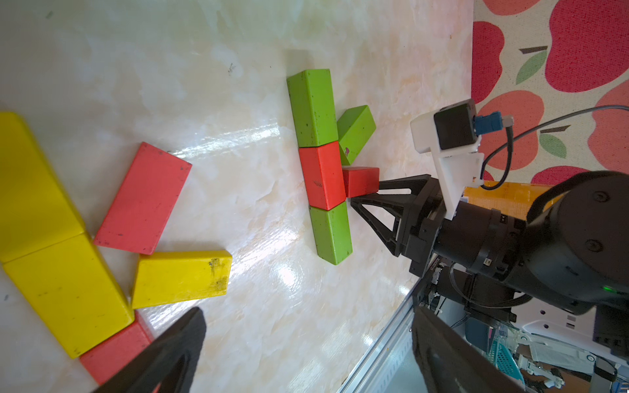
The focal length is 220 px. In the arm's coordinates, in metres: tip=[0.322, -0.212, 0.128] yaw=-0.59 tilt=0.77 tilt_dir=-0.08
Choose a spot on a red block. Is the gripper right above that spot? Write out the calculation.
Red block: at (132, 228)
Going straight down, the gripper lands at: (221, 244)
Gap right in the picture ~ -0.056 m
Gap up in the picture ~ 0.025 m
Picture right, in the arm's axes = (cos(yaw), sin(yaw)) = (cos(-0.59), sin(-0.59)) = (0.831, -0.556)
Picture up, in the arm's axes = (-sin(yaw), cos(yaw)) = (0.556, 0.831)
Move = gap right * picture right + gap up * picture up = -0.056 * (0.831, -0.556) + 0.025 * (0.556, 0.831) = (-0.033, 0.052) m
Goal = tip + move = (0.322, -0.212) + (-0.033, 0.052) = (0.289, -0.160) m
Length of the move = sqrt((-0.033)**2 + 0.052**2) = 0.062 m
Lined up (within 0.02 m)? 0.062 >= 0.02, so no
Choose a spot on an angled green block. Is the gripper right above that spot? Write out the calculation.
Angled green block: at (354, 124)
Going straight down, the gripper lands at: (221, 244)
Gap right in the picture ~ 0.133 m
Gap up in the picture ~ 0.100 m
Picture right, in the arm's axes = (cos(yaw), sin(yaw)) = (cos(-0.59), sin(-0.59)) = (0.831, -0.556)
Picture up, in the arm's axes = (-sin(yaw), cos(yaw)) = (0.556, 0.831)
Move = gap right * picture right + gap up * picture up = 0.133 * (0.831, -0.556) + 0.100 * (0.556, 0.831) = (0.166, 0.009) m
Goal = tip + move = (0.322, -0.212) + (0.166, 0.009) = (0.488, -0.203) m
Length of the move = sqrt(0.166**2 + 0.009**2) = 0.166 m
Lined up (within 0.02 m)? 0.166 >= 0.02, so no
